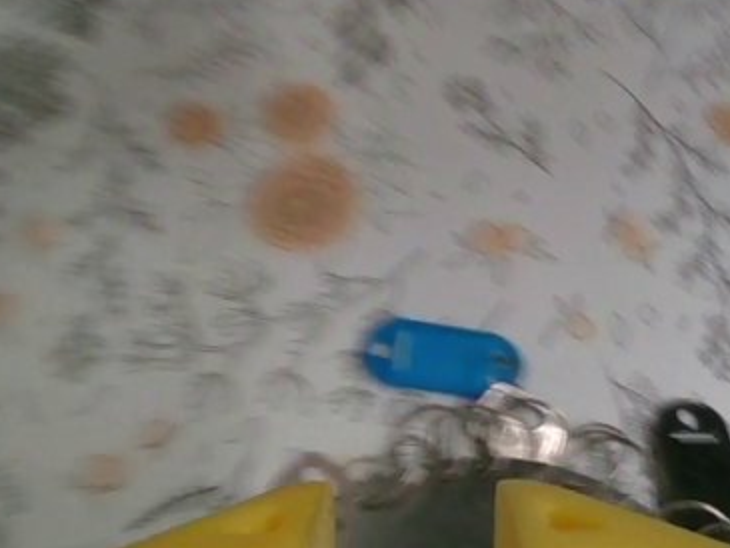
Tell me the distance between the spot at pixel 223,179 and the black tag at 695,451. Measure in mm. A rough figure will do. 177 mm
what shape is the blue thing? it's a flat, elongated shape with rounded ends.
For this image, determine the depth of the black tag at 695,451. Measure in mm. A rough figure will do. 221 mm
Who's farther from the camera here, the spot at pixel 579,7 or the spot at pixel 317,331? the spot at pixel 579,7
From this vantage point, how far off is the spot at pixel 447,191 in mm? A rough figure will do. 272 mm
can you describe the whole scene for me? a blue tag and a black tag lie on a pale surface with a floral print in grey and orange, next to some metal rings and a dark object. two yellow gripper fingers poke in from the bottom edge. the picture is quite blurry.
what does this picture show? a blurry view past yellow gripper fingers of key tags and metal rings on a flower-patterned surface.
